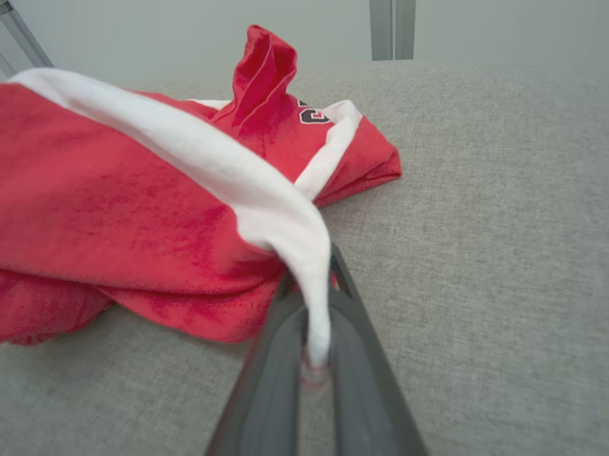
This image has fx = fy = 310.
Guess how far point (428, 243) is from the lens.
5.2 inches
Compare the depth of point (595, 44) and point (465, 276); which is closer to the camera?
Point (465, 276)
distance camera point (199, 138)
3.9 inches
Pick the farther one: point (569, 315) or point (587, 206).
Point (587, 206)
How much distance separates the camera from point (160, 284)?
4.1 inches
